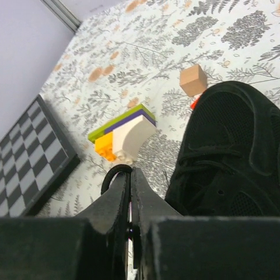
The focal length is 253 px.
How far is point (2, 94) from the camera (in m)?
0.717
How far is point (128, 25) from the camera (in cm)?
54.6
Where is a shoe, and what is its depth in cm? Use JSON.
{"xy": [255, 152], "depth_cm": 16.3}
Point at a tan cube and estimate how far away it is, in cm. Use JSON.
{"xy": [192, 80], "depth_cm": 29.8}
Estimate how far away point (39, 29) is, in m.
0.768
